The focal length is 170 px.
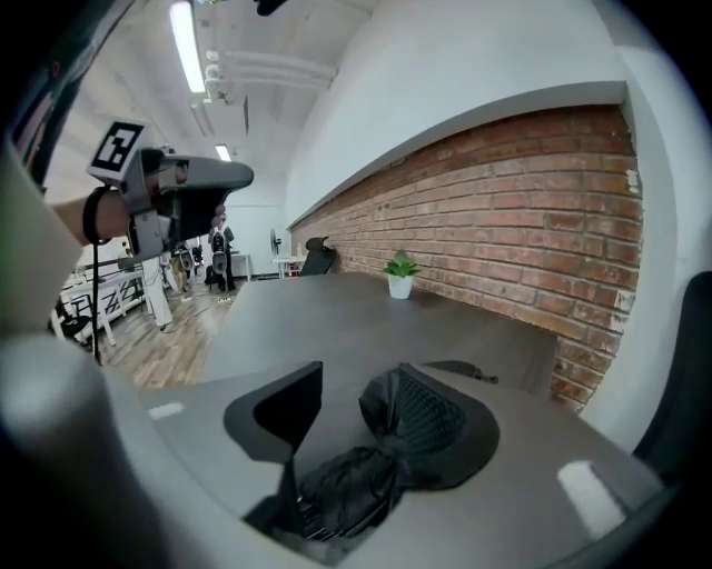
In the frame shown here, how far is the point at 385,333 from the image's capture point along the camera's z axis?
0.40 m

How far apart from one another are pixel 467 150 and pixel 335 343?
789 mm

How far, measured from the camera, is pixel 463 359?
28.4cm

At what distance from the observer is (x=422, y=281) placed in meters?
0.76

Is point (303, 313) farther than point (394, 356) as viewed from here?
Yes

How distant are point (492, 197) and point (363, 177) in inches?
31.47

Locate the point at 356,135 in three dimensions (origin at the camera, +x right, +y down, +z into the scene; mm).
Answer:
(-3, -934, 863)

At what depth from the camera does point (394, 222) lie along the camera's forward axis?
0.89m

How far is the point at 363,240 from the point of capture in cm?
119.5

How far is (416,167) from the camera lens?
69.1 centimetres

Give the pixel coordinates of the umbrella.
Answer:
[357,485]

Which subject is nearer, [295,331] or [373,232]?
[295,331]

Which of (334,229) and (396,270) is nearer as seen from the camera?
(396,270)

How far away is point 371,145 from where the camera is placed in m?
0.76

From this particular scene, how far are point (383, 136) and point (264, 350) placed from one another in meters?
0.99

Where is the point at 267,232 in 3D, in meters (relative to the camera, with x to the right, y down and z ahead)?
(-2.441, -1.326, 4.143)

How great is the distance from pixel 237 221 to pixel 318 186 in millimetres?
3601

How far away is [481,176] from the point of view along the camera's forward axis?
1.478 ft
